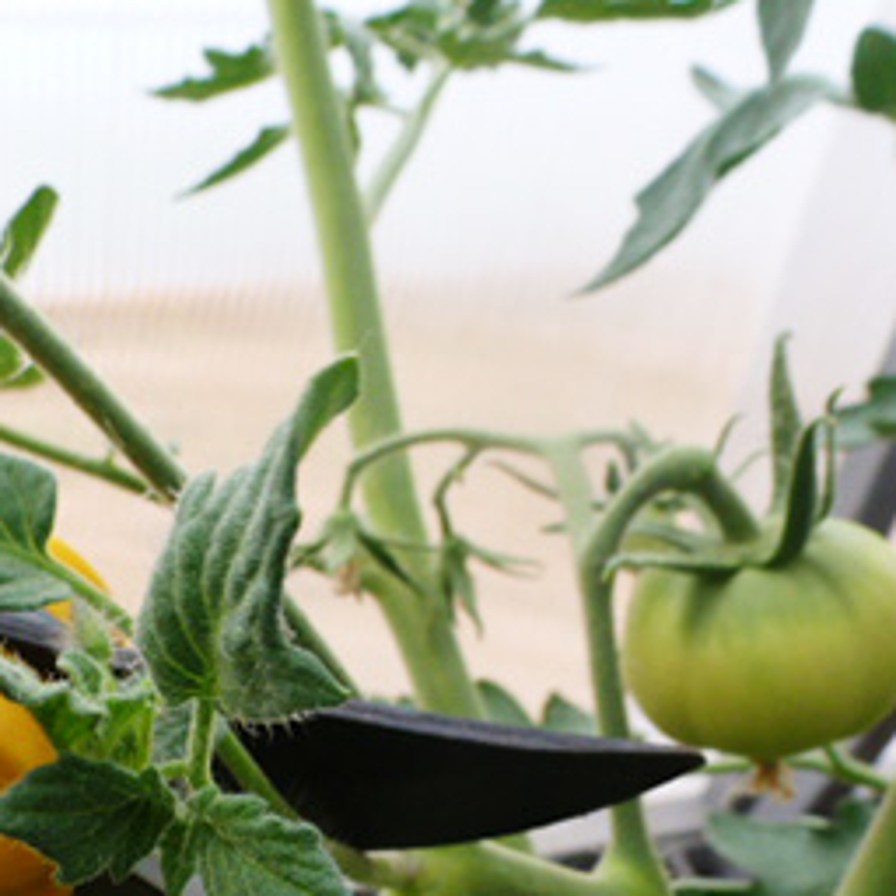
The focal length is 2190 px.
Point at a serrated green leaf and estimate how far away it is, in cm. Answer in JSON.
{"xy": [243, 579], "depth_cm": 16.2}
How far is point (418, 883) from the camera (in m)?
0.217
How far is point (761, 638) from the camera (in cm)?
23.2
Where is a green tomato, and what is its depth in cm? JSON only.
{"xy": [775, 645], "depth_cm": 23.2}
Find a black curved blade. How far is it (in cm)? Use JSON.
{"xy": [414, 761], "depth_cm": 20.0}
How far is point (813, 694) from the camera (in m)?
0.233
